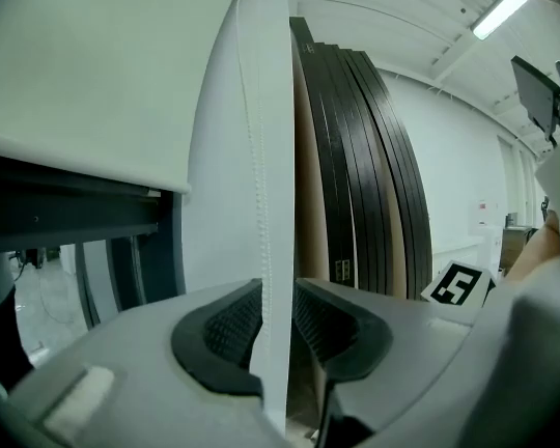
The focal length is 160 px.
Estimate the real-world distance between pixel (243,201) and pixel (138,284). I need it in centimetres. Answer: 34.9 cm
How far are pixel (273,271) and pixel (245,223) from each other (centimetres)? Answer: 11.3 cm
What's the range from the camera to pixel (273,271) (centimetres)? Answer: 31.8 cm
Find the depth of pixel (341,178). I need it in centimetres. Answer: 34.8 cm
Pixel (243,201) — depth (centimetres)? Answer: 30.9 cm
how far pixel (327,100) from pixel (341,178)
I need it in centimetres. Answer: 22.2 cm
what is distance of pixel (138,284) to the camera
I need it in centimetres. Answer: 30.5 cm
